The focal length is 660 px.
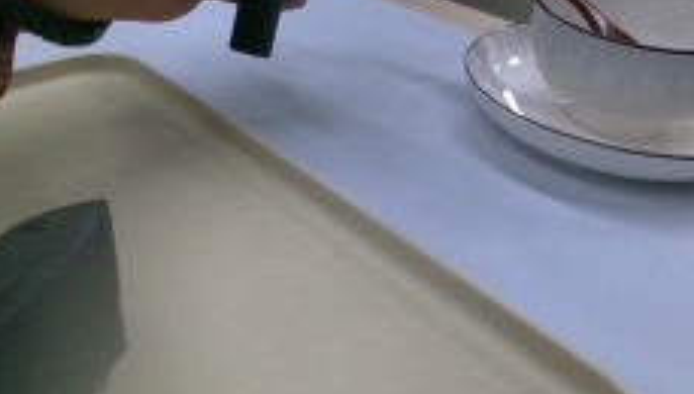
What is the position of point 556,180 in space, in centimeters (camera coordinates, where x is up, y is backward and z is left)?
(0.9, -33.1, -10.6)

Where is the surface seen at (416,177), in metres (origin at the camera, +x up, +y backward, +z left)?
(0.010, -0.329, -0.035)

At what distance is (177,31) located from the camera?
480 mm

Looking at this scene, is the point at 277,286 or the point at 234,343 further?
the point at 277,286

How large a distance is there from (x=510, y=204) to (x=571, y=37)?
86 millimetres

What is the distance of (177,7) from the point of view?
0.31 metres

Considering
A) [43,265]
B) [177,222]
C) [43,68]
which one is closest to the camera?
[43,265]

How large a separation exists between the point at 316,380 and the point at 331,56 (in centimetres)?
28.5

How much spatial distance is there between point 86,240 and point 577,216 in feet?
0.86

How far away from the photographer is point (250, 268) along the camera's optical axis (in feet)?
0.86

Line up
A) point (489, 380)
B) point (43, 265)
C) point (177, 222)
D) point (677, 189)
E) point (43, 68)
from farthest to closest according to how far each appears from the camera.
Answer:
point (43, 68), point (677, 189), point (177, 222), point (489, 380), point (43, 265)

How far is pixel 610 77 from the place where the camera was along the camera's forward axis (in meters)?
0.31

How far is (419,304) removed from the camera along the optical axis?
0.25 m

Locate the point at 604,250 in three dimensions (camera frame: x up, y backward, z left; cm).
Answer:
(-2.3, -28.5, -11.3)

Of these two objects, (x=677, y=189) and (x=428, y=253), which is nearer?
(x=428, y=253)

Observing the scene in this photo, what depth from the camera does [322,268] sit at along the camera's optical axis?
26.5 centimetres

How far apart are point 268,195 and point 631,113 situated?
0.18m

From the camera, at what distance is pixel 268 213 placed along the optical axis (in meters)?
0.29

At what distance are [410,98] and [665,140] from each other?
14.6cm

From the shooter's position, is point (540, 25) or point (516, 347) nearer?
point (516, 347)

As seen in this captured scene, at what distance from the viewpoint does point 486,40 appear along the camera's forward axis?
0.40 meters

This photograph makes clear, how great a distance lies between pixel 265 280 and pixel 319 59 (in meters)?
0.23

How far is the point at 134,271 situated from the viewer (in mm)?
261
